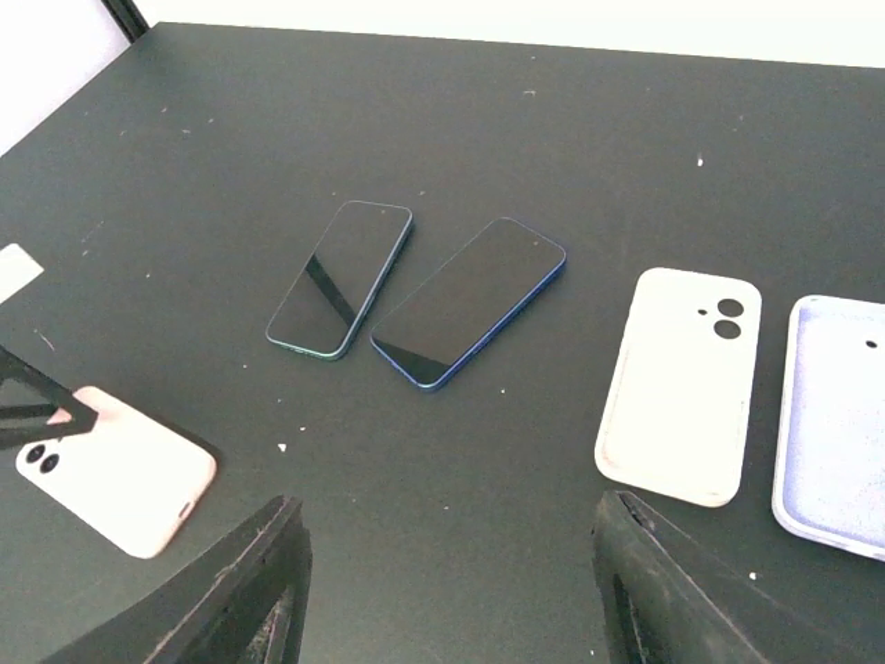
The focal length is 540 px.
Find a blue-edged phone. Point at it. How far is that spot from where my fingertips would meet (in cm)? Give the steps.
Where the fingertips would meet: pixel (452, 522), depth ~ 9.6 cm
Blue-edged phone: pixel (440, 325), depth ~ 38.4 cm
Ahead = object depth - fingertip depth = 38.4 - 9.6 = 28.8 cm
Right of the fingertips ~ 0.0 cm
Down from the fingertips ~ -3.9 cm
Distance = sqrt(ahead**2 + right**2 + down**2) = sqrt(28.8**2 + 0.0**2 + (-3.9)**2) = 29.1 cm
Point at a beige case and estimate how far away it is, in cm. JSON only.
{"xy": [133, 477], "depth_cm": 36.5}
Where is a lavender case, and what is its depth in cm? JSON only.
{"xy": [827, 498], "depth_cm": 27.7}
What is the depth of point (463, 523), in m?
0.314
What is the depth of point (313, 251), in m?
0.464
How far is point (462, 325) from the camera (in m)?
0.380
